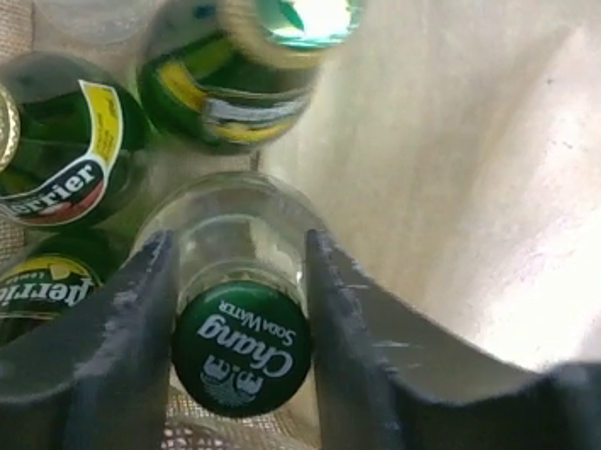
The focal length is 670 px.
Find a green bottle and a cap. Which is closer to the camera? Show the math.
Green bottle: pixel (41, 136), depth: about 18.3 cm
Cap: pixel (240, 345), depth: about 12.5 cm
Comparison: 12.5 < 18.3
Closer to the camera: cap
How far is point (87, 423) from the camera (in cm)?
6.8
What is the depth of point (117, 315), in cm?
9.7
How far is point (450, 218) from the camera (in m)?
0.34
